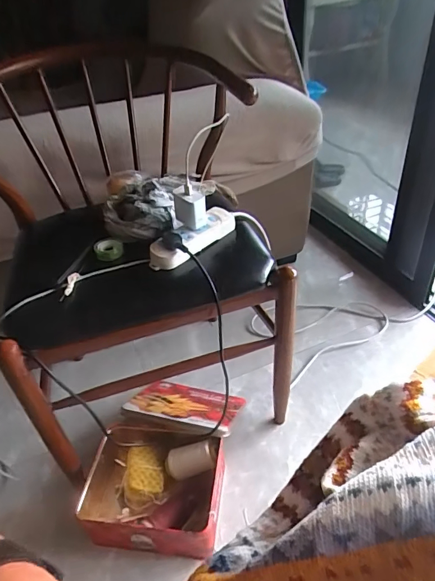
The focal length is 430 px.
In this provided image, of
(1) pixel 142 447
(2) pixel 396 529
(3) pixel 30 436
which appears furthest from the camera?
(3) pixel 30 436

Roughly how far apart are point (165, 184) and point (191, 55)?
26.5cm

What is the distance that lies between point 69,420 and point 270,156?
2.552ft

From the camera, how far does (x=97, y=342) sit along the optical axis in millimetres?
654

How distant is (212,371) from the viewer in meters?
1.03

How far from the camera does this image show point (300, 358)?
109.8cm

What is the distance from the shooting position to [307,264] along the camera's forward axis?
142.6cm

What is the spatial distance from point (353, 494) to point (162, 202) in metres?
0.64

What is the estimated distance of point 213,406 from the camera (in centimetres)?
93.5

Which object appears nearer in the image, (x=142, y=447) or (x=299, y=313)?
(x=142, y=447)

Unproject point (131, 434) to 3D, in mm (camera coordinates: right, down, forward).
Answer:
(-177, 295, 877)

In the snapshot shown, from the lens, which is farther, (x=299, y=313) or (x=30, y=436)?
(x=299, y=313)

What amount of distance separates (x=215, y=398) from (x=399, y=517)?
2.571ft

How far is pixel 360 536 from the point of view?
0.718 ft

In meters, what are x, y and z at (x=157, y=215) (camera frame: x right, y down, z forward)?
(-0.106, -0.132, 0.754)

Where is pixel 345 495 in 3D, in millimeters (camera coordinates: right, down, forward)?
(68, 109, 228)

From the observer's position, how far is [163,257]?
0.69 metres

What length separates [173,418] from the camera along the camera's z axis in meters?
0.87

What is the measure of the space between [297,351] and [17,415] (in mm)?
699

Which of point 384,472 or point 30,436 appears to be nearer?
point 384,472

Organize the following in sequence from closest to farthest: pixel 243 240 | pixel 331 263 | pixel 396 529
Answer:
1. pixel 396 529
2. pixel 243 240
3. pixel 331 263

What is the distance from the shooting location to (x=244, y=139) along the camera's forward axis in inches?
40.38

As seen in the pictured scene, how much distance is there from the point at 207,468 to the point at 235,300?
34.9 cm
